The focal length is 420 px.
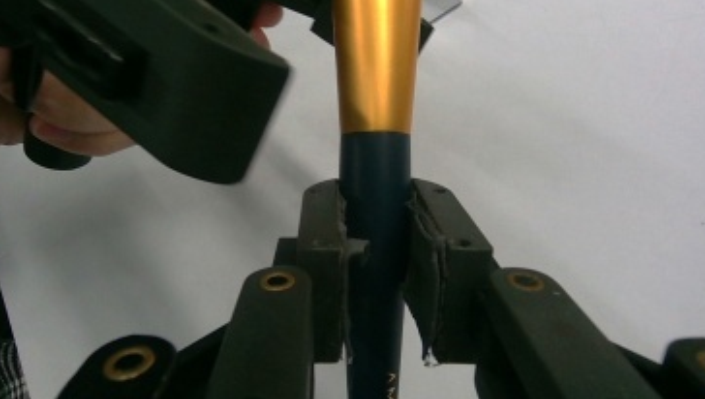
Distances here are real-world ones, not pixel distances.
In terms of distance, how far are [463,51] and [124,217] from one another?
9.57 inches

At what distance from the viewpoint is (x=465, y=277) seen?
0.07 meters

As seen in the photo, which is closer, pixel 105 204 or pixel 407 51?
pixel 407 51

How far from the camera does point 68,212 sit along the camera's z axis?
245 millimetres

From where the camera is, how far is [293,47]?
1.021 feet

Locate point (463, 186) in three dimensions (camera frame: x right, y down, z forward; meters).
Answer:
(0.060, -0.007, 0.230)

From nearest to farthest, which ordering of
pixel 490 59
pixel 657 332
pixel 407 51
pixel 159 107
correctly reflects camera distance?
pixel 159 107
pixel 407 51
pixel 657 332
pixel 490 59

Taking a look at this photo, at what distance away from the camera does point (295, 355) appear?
0.171ft

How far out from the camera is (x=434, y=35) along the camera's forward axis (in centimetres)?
30.3

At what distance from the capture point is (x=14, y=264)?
22.7cm

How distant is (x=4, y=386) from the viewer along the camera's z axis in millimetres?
233

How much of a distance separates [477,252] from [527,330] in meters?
0.02

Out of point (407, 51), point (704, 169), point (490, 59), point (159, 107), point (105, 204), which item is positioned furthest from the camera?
point (490, 59)

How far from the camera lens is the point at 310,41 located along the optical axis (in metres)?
0.31

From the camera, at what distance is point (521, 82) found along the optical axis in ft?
0.89

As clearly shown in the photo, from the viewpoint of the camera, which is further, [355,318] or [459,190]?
[459,190]

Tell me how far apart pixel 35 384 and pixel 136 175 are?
12.2cm

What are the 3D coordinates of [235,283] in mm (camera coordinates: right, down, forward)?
(-59, 43, 210)

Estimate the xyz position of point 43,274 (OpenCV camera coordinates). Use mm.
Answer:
(-170, 41, 223)

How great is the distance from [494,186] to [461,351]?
0.540ft

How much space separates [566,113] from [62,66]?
0.26 meters

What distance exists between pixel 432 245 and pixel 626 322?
0.16 metres

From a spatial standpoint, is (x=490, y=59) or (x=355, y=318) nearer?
(x=355, y=318)
